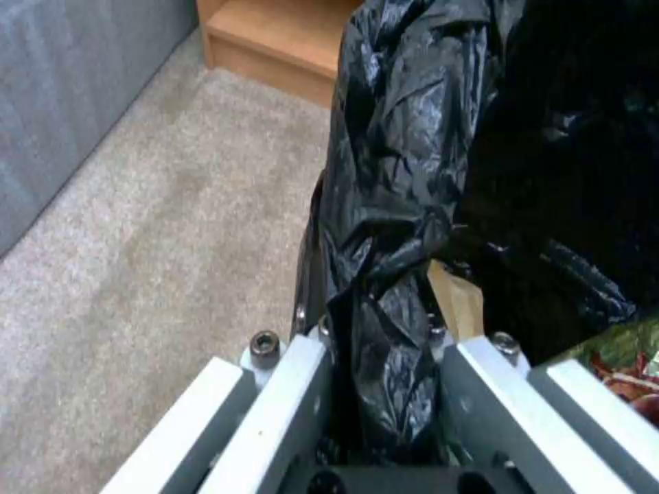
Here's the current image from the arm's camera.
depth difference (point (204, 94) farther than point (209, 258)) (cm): 15
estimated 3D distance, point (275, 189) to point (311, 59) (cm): 19
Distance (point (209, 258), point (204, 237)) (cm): 3
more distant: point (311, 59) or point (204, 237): point (311, 59)
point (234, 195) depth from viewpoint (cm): 50
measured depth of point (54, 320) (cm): 39
